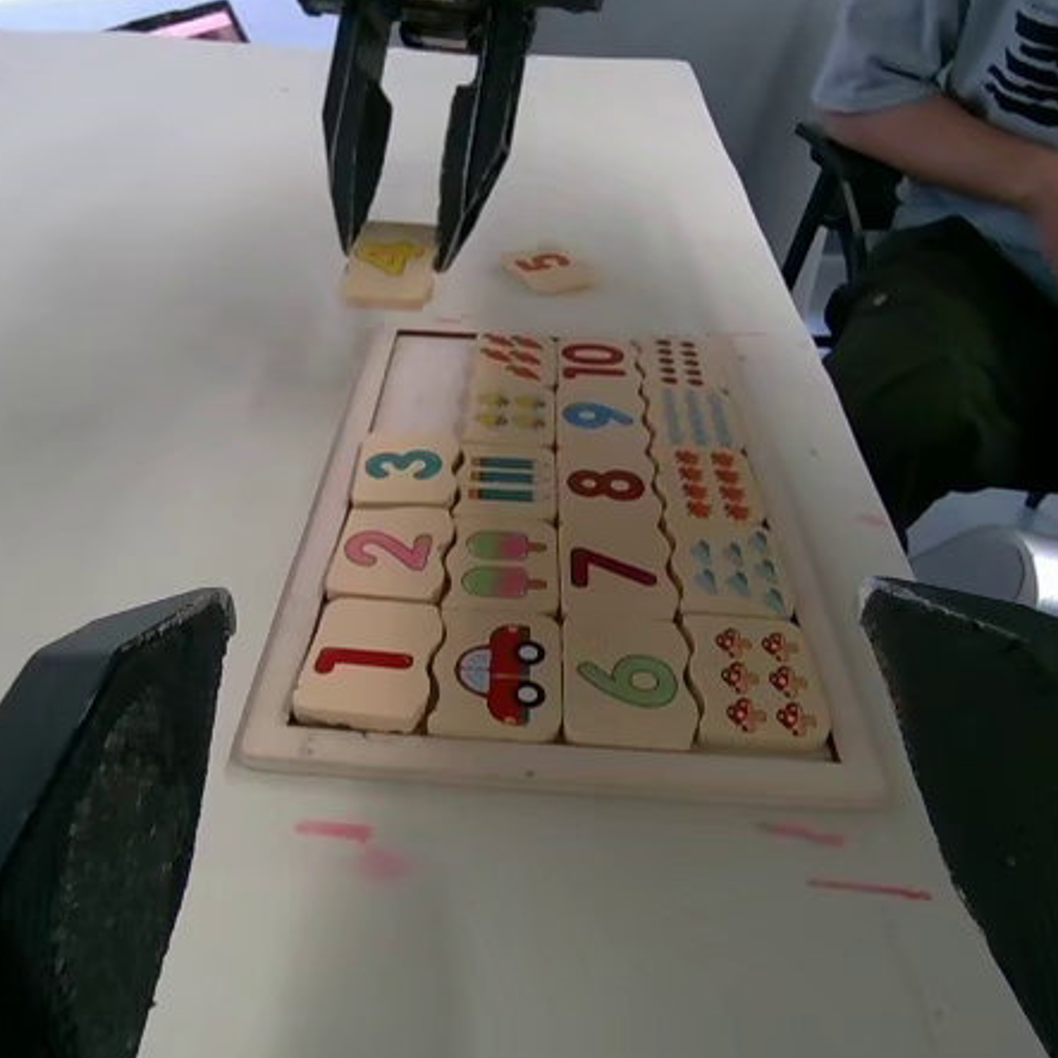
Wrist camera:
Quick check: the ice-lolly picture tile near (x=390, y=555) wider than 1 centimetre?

Yes

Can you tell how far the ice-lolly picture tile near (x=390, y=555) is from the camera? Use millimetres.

239 millimetres

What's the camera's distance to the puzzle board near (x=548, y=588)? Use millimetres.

229 millimetres

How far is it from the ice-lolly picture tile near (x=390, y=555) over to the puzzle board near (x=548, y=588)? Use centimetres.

4.1 centimetres

